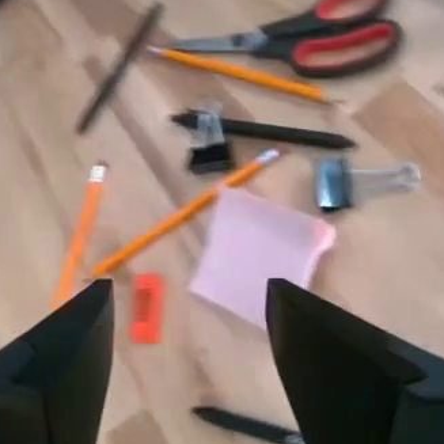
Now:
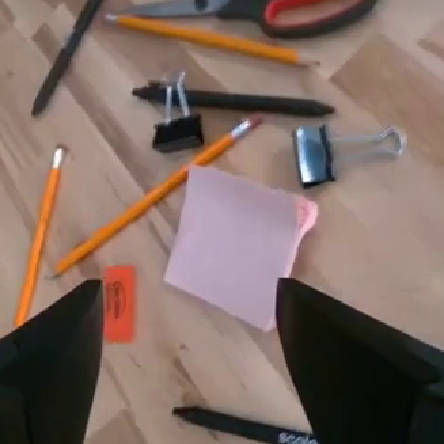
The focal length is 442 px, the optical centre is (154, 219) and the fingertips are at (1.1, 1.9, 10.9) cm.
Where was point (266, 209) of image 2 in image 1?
[287, 229]
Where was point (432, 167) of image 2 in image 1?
[443, 201]
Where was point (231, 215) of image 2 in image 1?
[255, 233]
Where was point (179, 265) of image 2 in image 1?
[205, 276]
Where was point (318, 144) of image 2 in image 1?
[338, 174]
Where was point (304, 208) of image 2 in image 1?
[322, 230]
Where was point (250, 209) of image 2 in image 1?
[273, 229]
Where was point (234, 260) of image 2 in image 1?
[255, 273]
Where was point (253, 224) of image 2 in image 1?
[273, 242]
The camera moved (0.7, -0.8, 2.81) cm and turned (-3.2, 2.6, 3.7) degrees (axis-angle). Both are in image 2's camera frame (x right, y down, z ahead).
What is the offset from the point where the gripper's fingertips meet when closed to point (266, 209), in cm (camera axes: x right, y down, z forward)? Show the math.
Same point in image 1: (287, 229)
Lens distortion: small, but the shift is too small to rely on once the turn is undone
Estimated depth ≈ 25.0 cm
Right of the camera = (x − centre x) × depth ÷ focal length = (266 − 154) × 25.0 ÷ 442 = 6.3 cm
Down from the camera = (y − centre y) × depth ÷ focal length = (209 − 219) × 25.0 ÷ 442 = -0.6 cm
Offset = (right, down, depth) − fingertips = (6.3, -0.6, 25.0) − (1.1, 1.9, 10.9) = (5.2, -2.5, 14.1) cm
Between the fingers? no
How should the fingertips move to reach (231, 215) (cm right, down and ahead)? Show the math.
Same point in image 1: (255, 233)
Lens distortion: small, but the shift is too small to rely on once the turn is undone
Estimated depth ≈ 26.0 cm
Right of the camera = (x − centre x) × depth ÷ focal length = (231 − 154) × 26.0 ÷ 442 = 4.5 cm
Down from the camera = (y − centre y) × depth ÷ focal length = (215 − 219) × 26.0 ÷ 442 = -0.2 cm
Offset = (right, down, depth) − fingertips = (4.5, -0.2, 26.0) − (1.1, 1.9, 10.9) = (3.4, -2.1, 15.1) cm
Between the fingers? no
